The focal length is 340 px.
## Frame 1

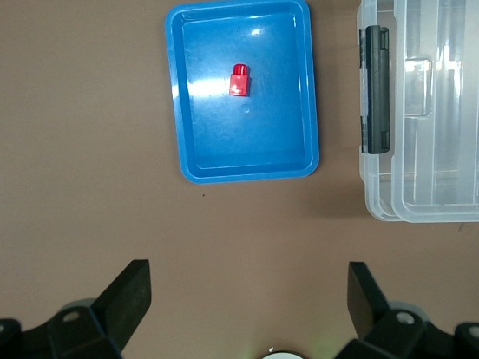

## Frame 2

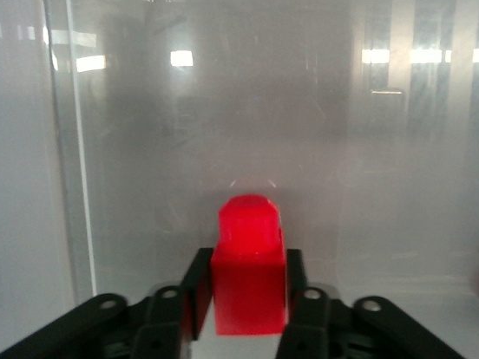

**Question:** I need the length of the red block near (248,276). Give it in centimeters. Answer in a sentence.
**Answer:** Along its longest axis, the red block near (248,276) measures 6.1 centimeters.

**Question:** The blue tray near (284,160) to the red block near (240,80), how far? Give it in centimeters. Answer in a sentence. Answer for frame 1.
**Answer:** Taking depth into account, the blue tray near (284,160) and the red block near (240,80) are 17.6 centimeters apart.

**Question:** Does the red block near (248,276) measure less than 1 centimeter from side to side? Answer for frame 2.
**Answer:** no

